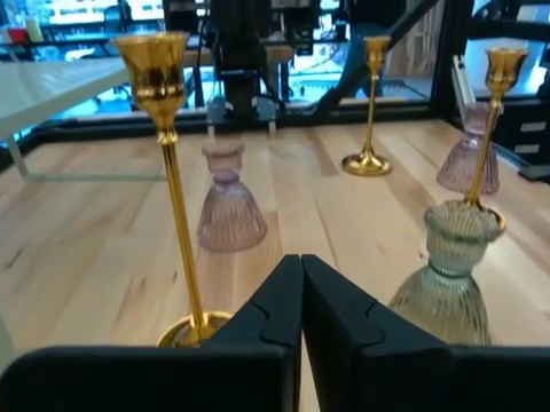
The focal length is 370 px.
Would moving the gripper right in the camera's view bring it closer to the gold stem at (167, 147)?

No

With the camera's rightward direction counted as positive, is the sideways correction the gripper needs to line up with the gold stem at (167, 147) positive or negative?

Negative

